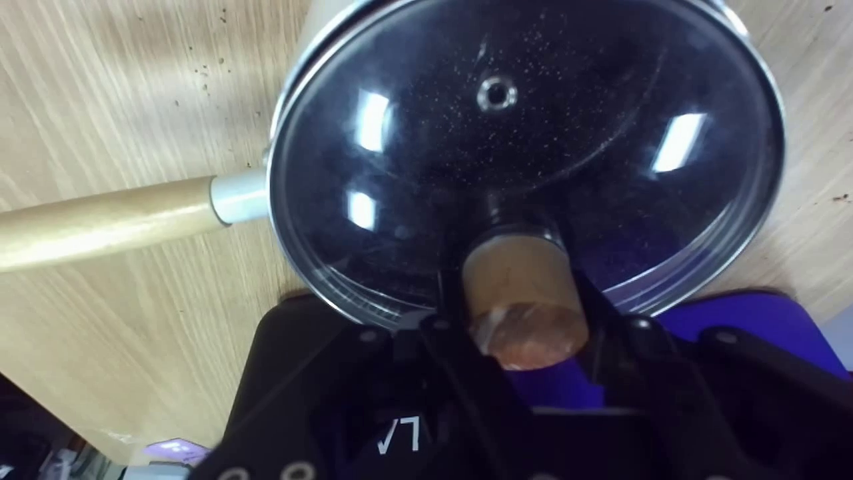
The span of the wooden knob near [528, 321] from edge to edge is 0.032 m.
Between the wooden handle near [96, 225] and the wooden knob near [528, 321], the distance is 0.183 m.
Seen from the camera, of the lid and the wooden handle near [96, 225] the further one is the wooden handle.
